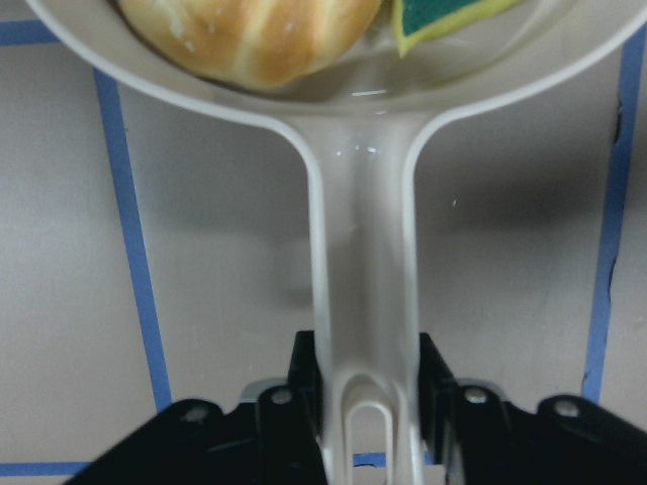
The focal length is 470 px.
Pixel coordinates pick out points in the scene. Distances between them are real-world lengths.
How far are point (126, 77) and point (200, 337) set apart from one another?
0.158 meters

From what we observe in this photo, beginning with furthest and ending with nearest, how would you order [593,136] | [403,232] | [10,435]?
[10,435] > [593,136] > [403,232]

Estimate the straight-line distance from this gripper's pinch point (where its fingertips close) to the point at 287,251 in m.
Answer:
0.093

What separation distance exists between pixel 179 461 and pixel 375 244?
0.083 meters

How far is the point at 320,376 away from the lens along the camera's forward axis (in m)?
0.137

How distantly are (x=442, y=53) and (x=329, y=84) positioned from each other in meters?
0.046

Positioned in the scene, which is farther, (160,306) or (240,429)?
(160,306)

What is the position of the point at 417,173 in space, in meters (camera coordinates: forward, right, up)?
(0.228, 0.041, 0.033)

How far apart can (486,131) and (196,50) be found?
0.439 feet

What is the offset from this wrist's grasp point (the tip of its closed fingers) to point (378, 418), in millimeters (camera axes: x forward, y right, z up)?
(89, 13, -55)

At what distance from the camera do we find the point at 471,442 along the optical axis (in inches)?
3.31

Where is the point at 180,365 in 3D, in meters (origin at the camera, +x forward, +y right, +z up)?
(0.259, -0.083, -0.068)

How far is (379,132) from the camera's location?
145mm

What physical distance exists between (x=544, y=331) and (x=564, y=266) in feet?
0.123

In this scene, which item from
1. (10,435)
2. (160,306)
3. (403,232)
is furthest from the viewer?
(10,435)

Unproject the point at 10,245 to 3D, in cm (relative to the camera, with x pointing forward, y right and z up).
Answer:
(23.9, -16.3, -0.2)

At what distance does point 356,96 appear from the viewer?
0.189 metres

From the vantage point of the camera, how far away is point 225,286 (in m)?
0.245

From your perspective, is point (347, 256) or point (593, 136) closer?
point (347, 256)

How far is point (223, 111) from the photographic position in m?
0.133

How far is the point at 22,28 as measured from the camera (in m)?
0.209

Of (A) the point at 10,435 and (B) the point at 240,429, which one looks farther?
(A) the point at 10,435

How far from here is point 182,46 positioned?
0.521 feet

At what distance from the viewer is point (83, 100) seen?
21.9 centimetres

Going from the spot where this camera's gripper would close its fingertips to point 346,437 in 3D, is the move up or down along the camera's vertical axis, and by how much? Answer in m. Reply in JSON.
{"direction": "down", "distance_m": 0.021}

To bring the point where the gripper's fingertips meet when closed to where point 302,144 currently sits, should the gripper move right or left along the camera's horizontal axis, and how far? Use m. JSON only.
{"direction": "left", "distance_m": 0.020}
